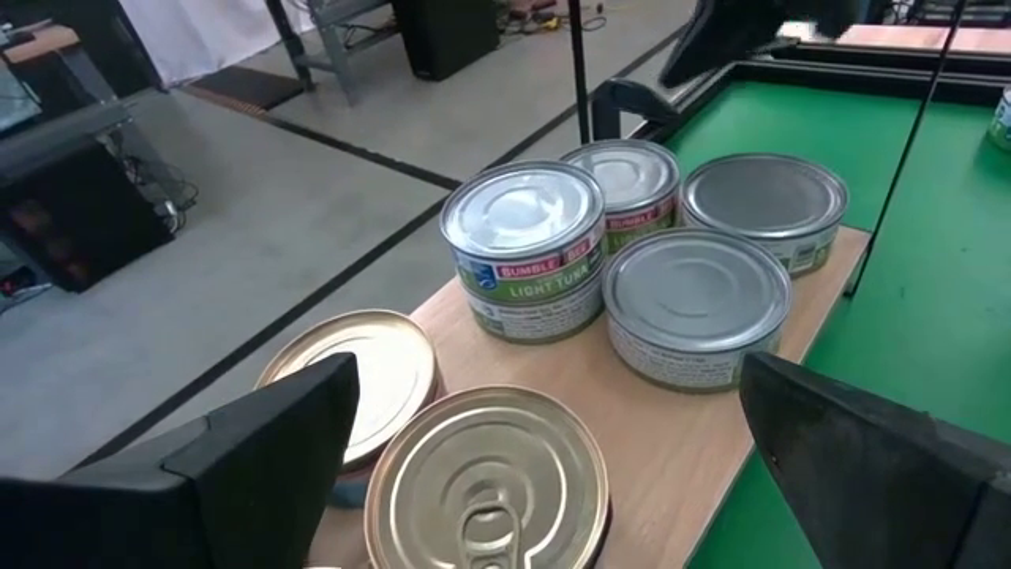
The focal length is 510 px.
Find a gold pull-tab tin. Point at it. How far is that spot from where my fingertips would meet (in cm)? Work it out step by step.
Where the fingertips would meet: pixel (556, 378), depth: about 11.0 cm
Gold pull-tab tin: pixel (492, 484), depth: about 18.5 cm
Ahead = object depth - fingertip depth = 18.5 - 11.0 = 7.5 cm
Right of the fingertips: about -1.6 cm
Down from the fingertips: about 5.2 cm
Straight-line distance = sqrt(ahead^2 + right^2 + down^2) = sqrt(7.5^2 + (-1.6)^2 + 5.2^2) = 9.3 cm
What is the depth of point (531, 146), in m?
2.32
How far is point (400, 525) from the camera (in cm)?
17.8
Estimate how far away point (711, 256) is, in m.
0.26
